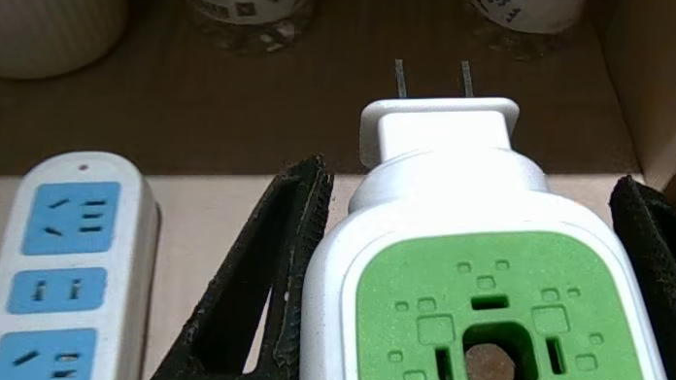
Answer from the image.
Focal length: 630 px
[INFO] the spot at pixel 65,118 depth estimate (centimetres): 36
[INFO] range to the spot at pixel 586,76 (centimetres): 37
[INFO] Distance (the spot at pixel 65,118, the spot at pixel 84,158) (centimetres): 8
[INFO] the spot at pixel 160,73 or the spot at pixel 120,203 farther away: spot at pixel 160,73
